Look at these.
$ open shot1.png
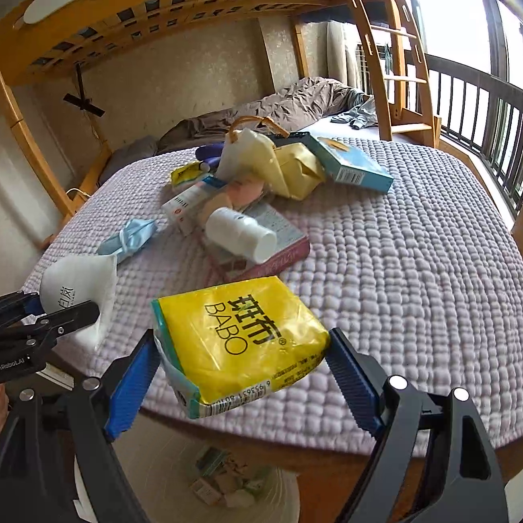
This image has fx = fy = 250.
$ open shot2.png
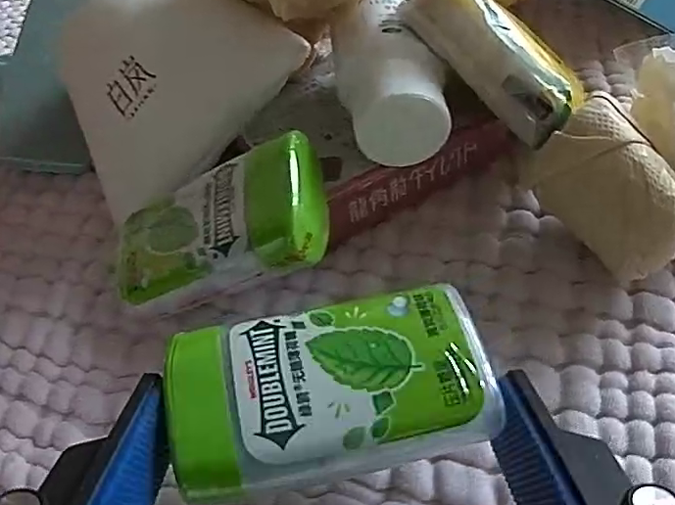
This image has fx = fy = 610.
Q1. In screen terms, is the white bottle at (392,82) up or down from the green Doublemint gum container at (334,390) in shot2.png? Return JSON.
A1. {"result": "up"}

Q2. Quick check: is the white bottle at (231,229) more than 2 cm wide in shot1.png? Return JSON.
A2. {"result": true}

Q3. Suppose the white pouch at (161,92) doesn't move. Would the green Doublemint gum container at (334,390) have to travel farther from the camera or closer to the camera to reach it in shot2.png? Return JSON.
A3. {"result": "farther"}

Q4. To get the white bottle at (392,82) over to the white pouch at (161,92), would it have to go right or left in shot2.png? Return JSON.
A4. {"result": "left"}

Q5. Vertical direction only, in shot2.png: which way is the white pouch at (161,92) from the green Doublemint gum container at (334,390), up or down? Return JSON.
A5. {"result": "up"}

